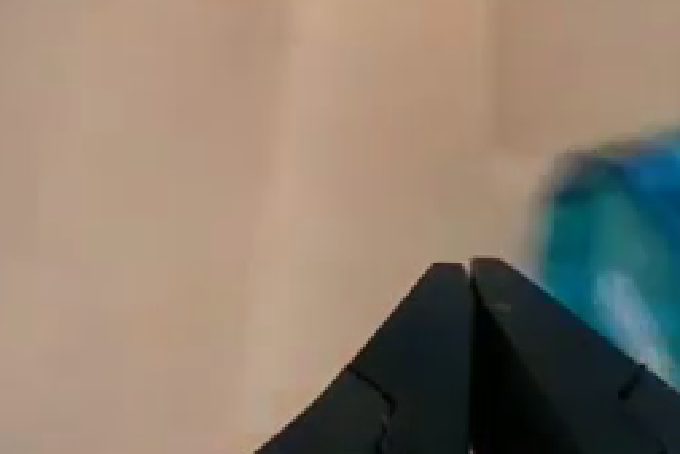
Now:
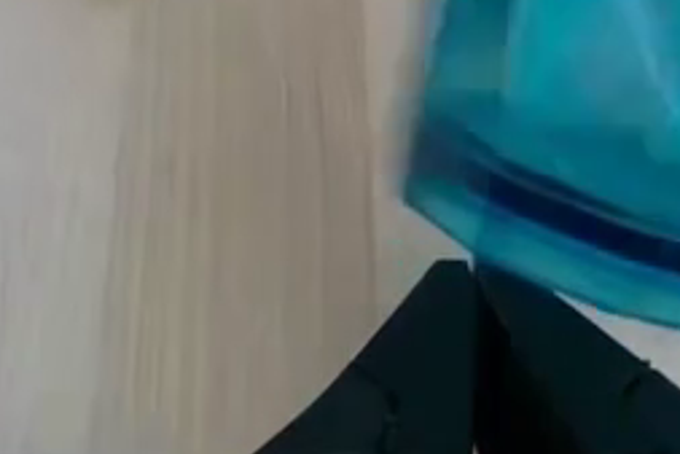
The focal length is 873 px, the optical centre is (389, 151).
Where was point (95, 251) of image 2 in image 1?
out of view
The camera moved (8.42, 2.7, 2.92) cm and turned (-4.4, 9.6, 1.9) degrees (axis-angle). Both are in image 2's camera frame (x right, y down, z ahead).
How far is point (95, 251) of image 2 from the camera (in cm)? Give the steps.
Match in image 1: out of view, so can't triangulate
Depth ≈ 14.6 cm
